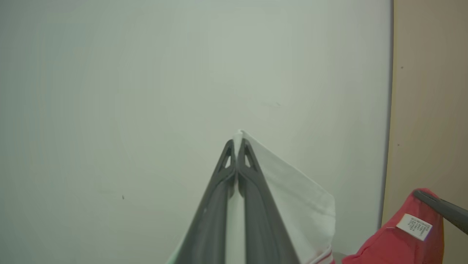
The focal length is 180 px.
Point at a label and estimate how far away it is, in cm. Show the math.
Pixel: (411, 224)
Edge pixels: (410, 234), (418, 218)
Size in the image = sqrt((418 - 410)^2 + (234 - 218)^2) = 18 px
Physical size ≈ 2.4 cm
Depth = focal length * physical size / size in the image = 180 * 2.4 / 18 = 24.0 cm
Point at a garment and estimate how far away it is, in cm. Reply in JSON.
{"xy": [392, 246], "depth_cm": 23.4}
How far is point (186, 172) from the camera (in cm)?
45.1
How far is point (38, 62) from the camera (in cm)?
29.8
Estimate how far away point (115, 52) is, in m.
0.353
